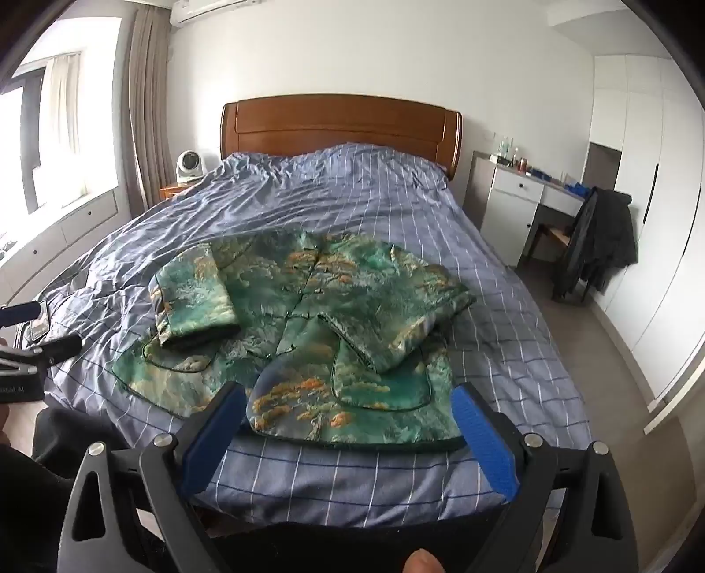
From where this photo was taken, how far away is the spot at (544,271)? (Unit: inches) It's about 79.1 inches away.
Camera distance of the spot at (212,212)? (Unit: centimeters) Maybe 96.5 centimeters.
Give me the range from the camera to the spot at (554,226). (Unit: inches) Roughly 69.1 inches.
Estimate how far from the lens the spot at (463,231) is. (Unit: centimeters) Around 97.5 centimeters.
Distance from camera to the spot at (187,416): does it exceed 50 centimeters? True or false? false
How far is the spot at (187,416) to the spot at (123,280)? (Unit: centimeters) It's about 53.5 centimeters.
